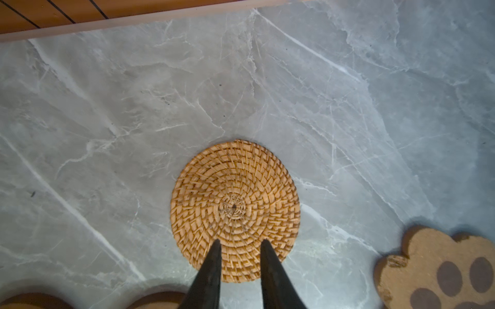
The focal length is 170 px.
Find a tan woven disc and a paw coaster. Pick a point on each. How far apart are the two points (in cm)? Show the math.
Tan woven disc: at (236, 200), depth ≈ 14.4 cm
Paw coaster: at (440, 276), depth ≈ 13.6 cm
Gap in the image plane ≈ 17.0 cm
Depth gap = 14.4 - 13.6 = 0.8 cm
Total distance = sqrt(gap in the image plane^2 + depth gap^2) = sqrt(17.0^2 + 0.8^2) = 17.0 cm
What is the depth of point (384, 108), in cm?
15.6
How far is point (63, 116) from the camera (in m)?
0.15
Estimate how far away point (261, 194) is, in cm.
14.4
